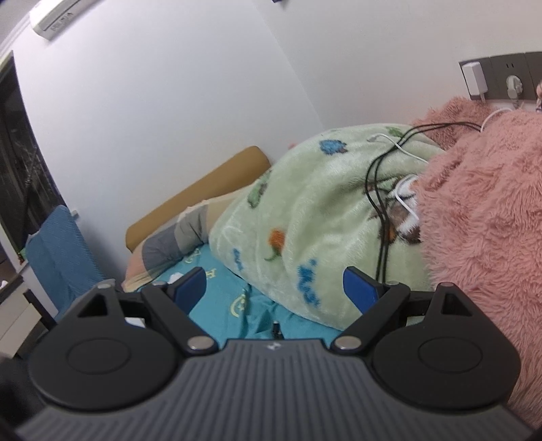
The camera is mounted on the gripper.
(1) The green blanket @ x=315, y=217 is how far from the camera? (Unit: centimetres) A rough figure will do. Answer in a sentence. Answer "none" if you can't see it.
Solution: Its depth is about 36 cm.
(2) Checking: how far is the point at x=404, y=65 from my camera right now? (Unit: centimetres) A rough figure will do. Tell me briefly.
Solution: Roughly 50 cm from the viewpoint.
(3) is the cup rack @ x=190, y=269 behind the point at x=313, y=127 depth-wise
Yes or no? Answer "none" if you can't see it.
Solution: none
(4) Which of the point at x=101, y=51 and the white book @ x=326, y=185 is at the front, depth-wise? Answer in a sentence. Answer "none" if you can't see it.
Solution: none
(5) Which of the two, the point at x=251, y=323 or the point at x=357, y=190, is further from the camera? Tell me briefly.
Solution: Looks like the point at x=251, y=323.
